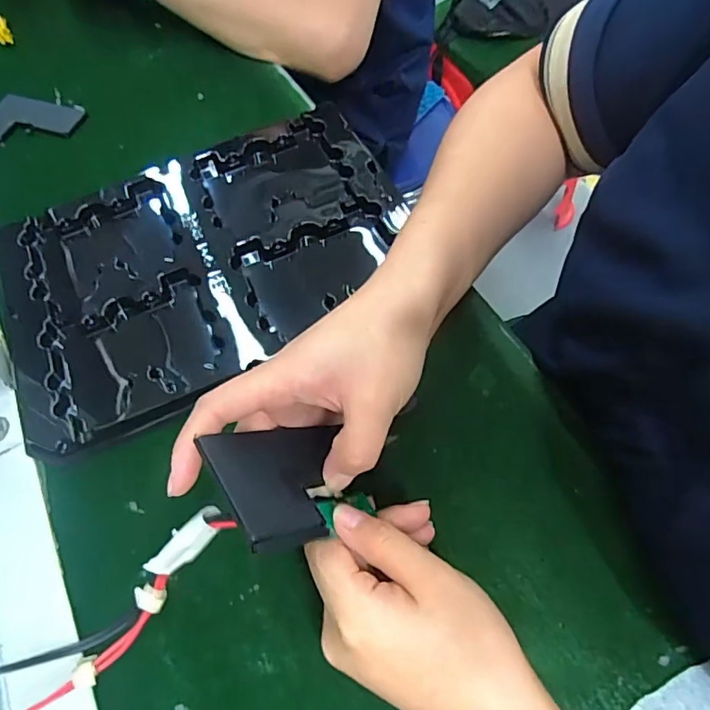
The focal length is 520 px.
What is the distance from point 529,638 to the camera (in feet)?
0.826

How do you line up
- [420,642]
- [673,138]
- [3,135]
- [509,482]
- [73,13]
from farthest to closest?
[73,13] → [3,135] → [509,482] → [673,138] → [420,642]

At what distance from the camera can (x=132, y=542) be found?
28.0 cm

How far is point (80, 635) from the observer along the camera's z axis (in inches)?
9.90

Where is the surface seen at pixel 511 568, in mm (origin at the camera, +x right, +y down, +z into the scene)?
(80, 111, 269)

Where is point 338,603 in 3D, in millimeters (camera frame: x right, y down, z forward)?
(-7, 100, 204)

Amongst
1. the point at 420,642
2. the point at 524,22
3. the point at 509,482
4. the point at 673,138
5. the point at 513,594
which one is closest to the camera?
the point at 420,642

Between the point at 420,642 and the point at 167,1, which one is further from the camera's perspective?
the point at 167,1

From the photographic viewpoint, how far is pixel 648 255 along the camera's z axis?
0.227 meters

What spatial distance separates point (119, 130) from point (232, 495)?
397 mm

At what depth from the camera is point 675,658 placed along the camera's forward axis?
245 millimetres

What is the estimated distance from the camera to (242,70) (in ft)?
1.643

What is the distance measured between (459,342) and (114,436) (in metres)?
0.221

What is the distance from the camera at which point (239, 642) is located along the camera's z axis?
253mm

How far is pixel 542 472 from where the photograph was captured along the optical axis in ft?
0.959

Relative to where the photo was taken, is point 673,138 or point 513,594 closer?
point 673,138

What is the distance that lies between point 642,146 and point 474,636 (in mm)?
216

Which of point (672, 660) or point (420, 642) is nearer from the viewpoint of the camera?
point (420, 642)

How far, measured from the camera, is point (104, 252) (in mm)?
378

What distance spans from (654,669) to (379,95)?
0.704 meters

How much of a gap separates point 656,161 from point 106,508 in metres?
0.326

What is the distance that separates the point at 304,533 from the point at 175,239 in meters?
0.267

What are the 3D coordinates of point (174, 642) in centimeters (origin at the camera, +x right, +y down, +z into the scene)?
(-9.4, 14.8, 25.3)
